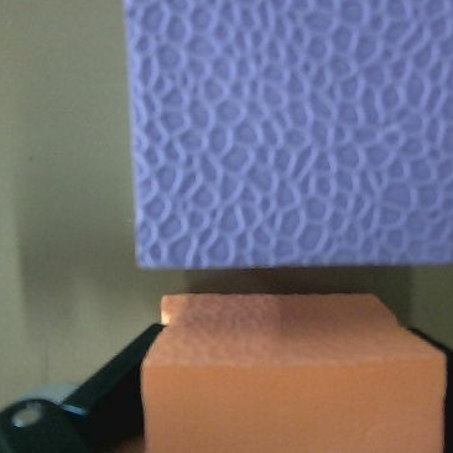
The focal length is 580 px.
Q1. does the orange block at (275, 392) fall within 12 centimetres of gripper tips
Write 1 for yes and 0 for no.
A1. 1

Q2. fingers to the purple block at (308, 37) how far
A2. about 0.091 metres

